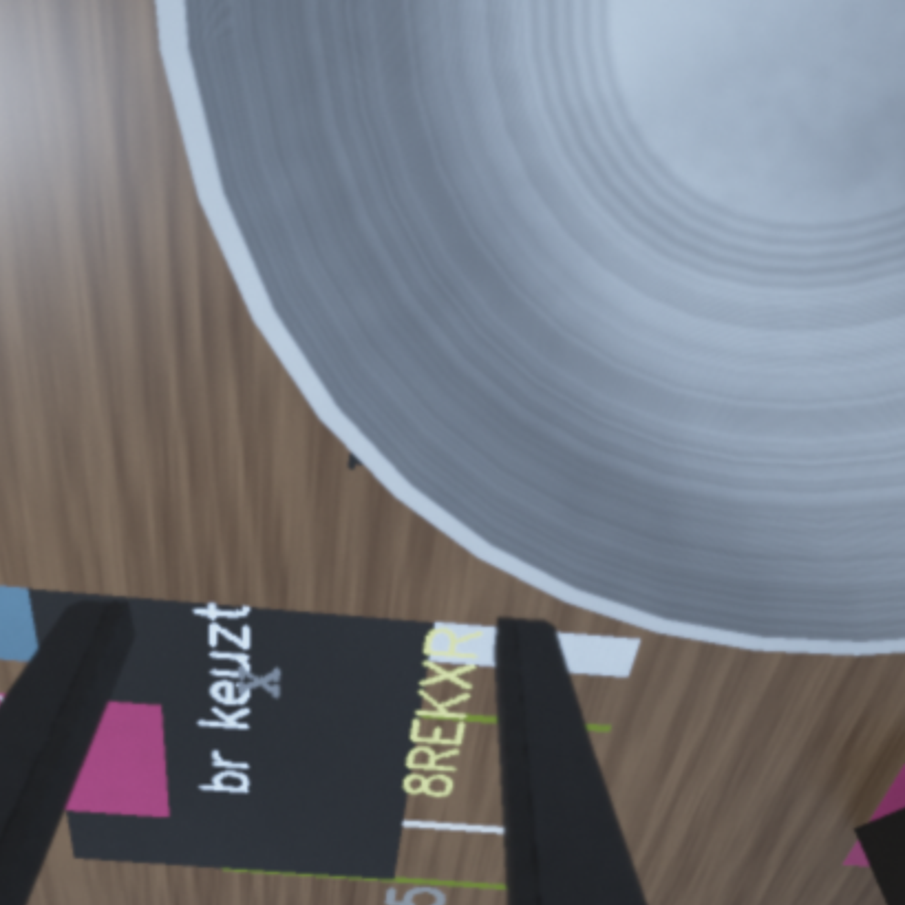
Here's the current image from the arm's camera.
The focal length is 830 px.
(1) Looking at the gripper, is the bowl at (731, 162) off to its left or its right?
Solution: Right
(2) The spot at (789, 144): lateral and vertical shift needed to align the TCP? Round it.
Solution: 7 centimeters to the right and 2 centimeters up
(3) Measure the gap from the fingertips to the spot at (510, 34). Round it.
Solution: 9 centimeters
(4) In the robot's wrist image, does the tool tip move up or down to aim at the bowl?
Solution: Up
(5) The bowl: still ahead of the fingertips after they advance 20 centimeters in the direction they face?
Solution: No
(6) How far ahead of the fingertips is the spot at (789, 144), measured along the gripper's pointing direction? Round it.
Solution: 8 centimeters
